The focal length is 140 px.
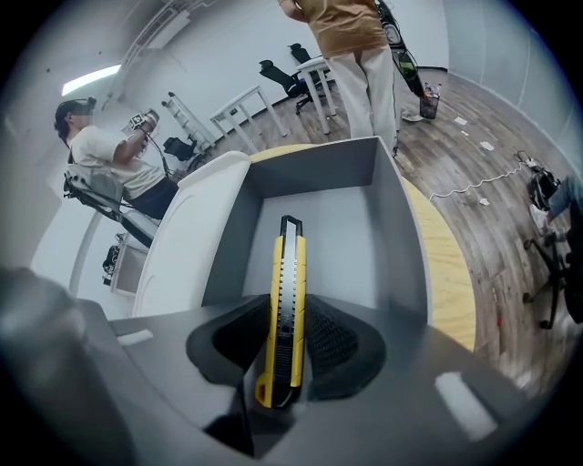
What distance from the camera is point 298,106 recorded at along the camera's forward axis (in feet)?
5.756

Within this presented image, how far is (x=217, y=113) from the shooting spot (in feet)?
3.562

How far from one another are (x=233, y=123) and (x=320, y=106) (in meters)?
0.865

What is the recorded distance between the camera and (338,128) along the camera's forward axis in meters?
1.183

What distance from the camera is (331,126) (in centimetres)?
124.9

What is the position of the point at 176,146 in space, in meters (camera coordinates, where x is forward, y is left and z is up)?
(2.163, 2.432, 1.773)

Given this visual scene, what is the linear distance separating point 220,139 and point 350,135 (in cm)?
310.8

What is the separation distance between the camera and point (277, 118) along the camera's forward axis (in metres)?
1.384

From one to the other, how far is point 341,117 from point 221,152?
7.076 ft

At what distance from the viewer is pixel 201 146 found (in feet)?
8.856

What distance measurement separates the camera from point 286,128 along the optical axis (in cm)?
162.2

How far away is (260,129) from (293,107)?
0.722 metres

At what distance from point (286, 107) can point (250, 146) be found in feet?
5.097

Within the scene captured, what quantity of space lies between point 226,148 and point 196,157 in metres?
1.154

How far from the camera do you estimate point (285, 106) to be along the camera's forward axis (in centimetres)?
213.2

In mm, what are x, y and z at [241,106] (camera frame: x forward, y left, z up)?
(1453, 659, 1671)

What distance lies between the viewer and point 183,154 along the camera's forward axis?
7.489ft

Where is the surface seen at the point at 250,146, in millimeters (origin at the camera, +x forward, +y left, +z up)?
(1385, 452, 938)
